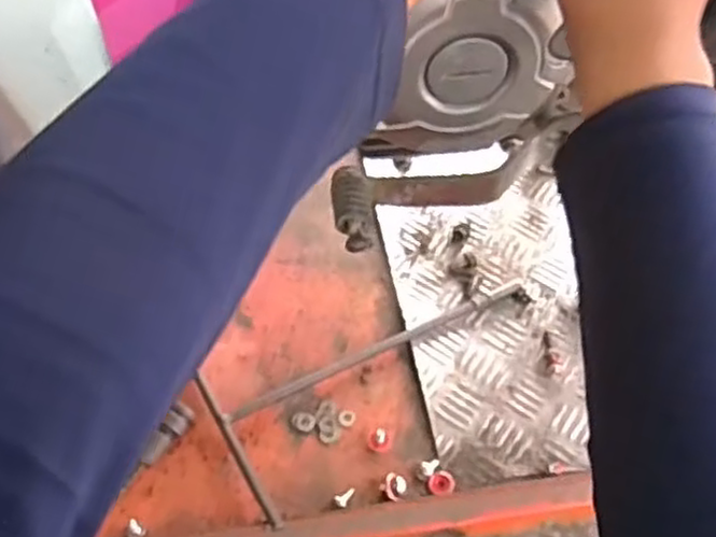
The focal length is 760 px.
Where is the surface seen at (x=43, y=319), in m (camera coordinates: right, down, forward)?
(-0.075, 0.012, 0.180)

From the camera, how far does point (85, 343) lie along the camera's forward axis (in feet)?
0.605

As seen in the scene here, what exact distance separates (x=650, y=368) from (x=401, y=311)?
377mm

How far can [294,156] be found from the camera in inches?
9.47

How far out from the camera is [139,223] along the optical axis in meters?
0.199

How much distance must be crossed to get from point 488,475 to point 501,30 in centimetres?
34.8

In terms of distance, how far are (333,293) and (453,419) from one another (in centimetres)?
15.6

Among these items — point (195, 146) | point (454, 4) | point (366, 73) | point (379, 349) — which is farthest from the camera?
point (379, 349)

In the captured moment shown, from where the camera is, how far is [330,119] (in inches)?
9.85

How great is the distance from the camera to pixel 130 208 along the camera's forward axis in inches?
7.85

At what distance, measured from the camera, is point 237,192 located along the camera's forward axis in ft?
0.725

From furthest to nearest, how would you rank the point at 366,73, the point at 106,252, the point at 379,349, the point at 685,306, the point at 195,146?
the point at 379,349 → the point at 685,306 → the point at 366,73 → the point at 195,146 → the point at 106,252

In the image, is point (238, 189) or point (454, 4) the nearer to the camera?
point (238, 189)

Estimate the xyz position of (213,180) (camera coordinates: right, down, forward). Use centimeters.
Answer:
(-4.1, -2.5, 21.4)

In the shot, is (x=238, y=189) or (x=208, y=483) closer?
(x=238, y=189)

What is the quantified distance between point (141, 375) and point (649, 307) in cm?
20.2

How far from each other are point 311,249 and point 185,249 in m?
0.510

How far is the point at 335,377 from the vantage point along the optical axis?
62.9 centimetres

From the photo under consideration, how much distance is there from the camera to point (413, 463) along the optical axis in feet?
1.934

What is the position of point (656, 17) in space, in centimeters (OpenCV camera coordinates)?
(11.5, -9.7, 29.7)

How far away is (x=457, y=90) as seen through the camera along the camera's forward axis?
400 millimetres

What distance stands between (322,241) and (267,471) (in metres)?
0.232

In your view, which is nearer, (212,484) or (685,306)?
(685,306)
